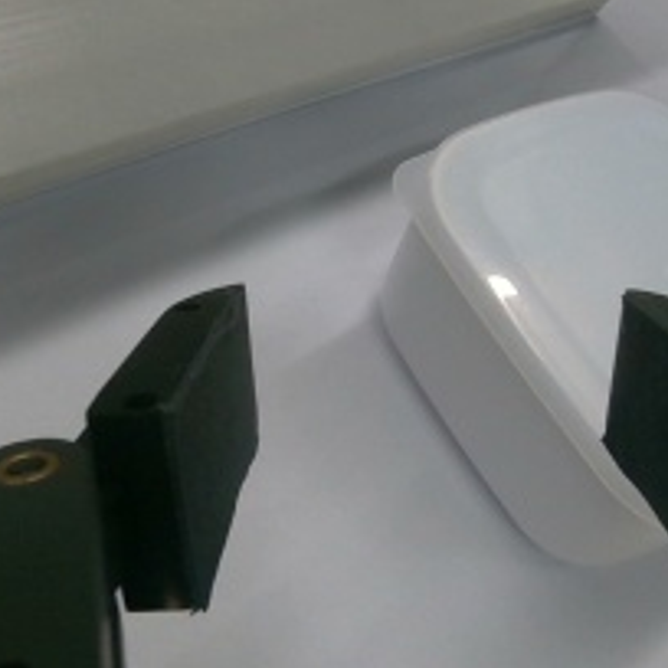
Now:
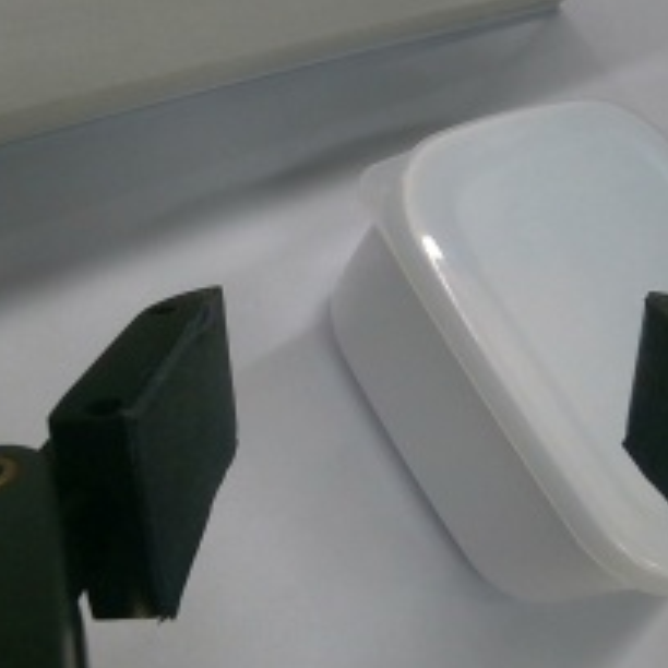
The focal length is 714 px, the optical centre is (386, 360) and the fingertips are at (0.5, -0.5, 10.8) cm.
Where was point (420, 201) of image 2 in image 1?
[449, 194]
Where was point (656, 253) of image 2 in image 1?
out of view
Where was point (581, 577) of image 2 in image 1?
[632, 537]
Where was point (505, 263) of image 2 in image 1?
[535, 247]
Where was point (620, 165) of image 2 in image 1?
[648, 150]
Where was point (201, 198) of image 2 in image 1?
[261, 210]
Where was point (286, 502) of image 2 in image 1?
[347, 485]
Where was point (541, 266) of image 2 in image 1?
[571, 249]
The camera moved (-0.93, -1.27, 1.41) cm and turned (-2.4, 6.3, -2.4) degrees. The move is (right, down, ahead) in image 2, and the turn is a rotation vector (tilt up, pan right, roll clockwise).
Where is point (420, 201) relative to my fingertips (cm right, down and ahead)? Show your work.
Match in image 1: (449, 194)
Lens distortion: small
With the camera's turn undone = (449, 194) rotated by (2.4, -6.3, 2.4) degrees = (378, 164)
Disparity in x = 378 − 420 = -42 px
Pixels from centre = 378 − 386 = -8 px
Depth = (focal length × move right − pixels from centre × move ahead) / disparity = (714 × (-0.93) − (-8) × 1.41) / (-42) = (-664.02 − (-11.28)) / (-42) = -652.74 / (-42) = 15.5 cm
Right of the camera = (x − centre x) × depth / focal length = (420 − 386) × 15.5 / 714 = 0.7 cm
Down from the camera = (y − centre y) × depth / focal length = (201 − 360) × 15.5 / 714 = -3.5 cm
Offset = (right, down, depth) − fingertips = (0.7, -3.5, 15.5) − (0.5, -0.5, 10.8) = (0.2, -3.0, 4.7) cm
If I closed now, would that point be between the fingertips? no
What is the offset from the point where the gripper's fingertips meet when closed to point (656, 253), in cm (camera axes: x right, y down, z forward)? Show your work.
Match in image 1: out of view, so can't triangulate
Depth by eye ≈ 19.7 cm
Right of the camera = (x − centre x) × depth / focal length = (656 − 386) × 19.7 / 714 = 7.4 cm
Down from the camera = (y − centre y) × depth / focal length = (253 − 360) × 19.7 / 714 = -3.0 cm
Offset = (right, down, depth) − fingertips = (7.4, -3.0, 19.7) − (0.5, -0.5, 10.8) = (6.9, -2.5, 8.9) cm
If I closed now, would that point be between the fingertips? no
